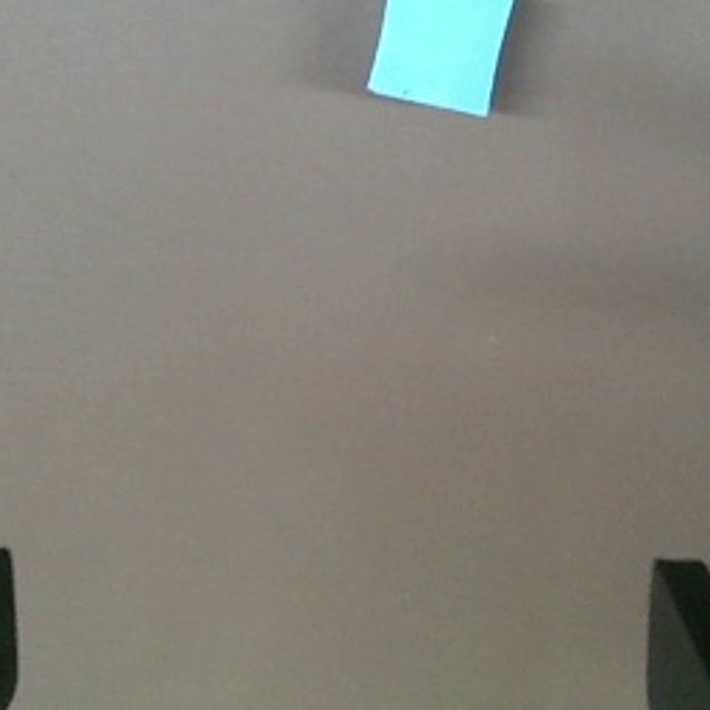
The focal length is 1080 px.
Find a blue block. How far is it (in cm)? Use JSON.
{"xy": [444, 26], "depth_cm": 50.5}
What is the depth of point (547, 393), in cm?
61.1
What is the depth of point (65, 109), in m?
0.58
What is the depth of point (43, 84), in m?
0.58
